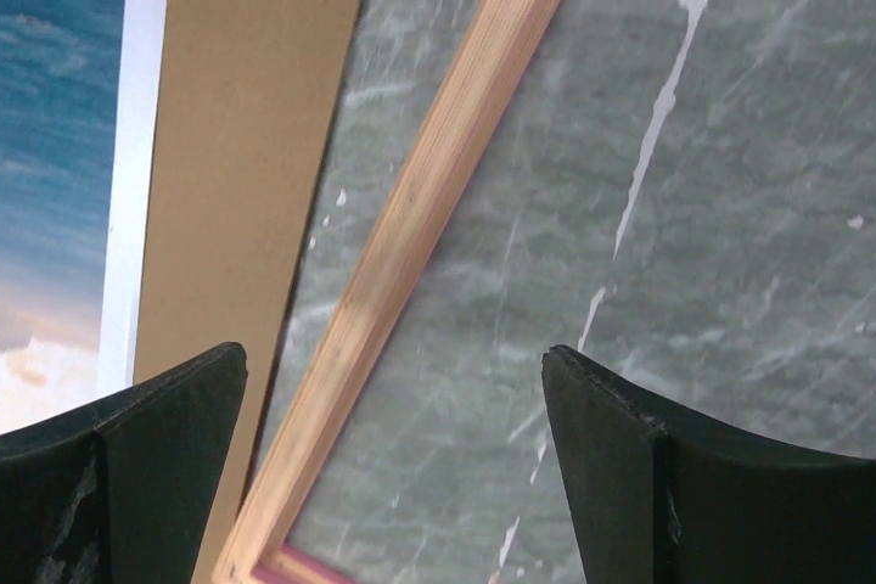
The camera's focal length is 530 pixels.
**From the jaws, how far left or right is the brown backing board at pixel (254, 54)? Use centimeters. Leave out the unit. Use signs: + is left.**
+5.2

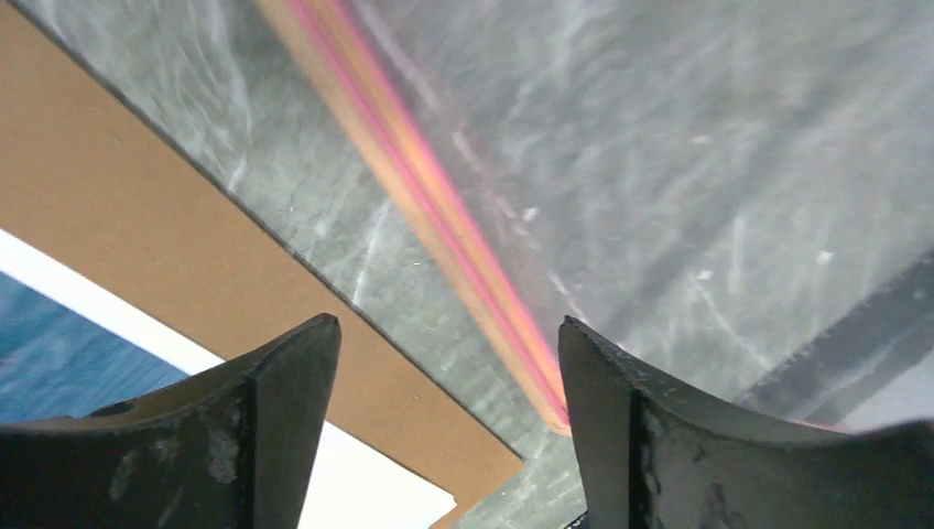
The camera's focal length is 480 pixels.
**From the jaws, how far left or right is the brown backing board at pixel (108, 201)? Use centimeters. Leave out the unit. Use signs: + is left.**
+14.9

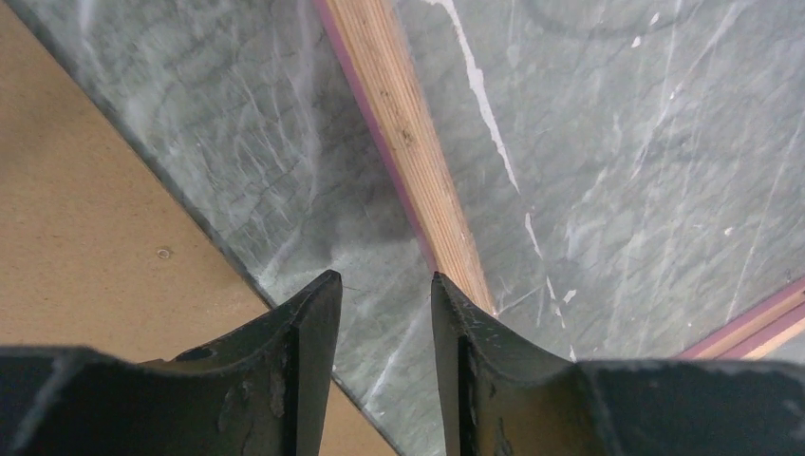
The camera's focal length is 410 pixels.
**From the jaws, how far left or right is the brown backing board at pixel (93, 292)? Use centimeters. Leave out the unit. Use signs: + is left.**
+9.3

